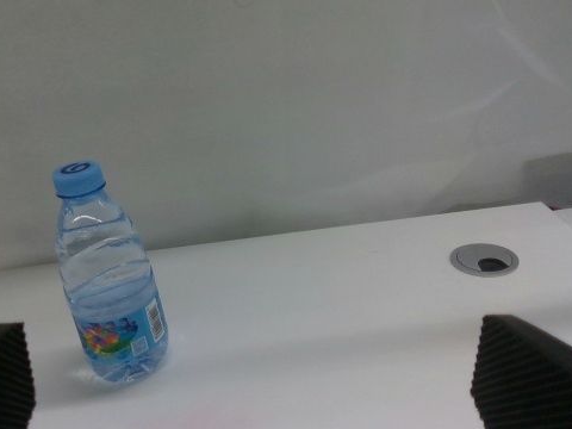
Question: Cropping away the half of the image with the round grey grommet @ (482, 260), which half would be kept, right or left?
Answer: left

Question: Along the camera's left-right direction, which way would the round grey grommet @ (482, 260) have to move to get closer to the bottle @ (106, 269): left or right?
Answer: left

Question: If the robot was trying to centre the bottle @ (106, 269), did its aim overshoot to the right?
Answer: yes

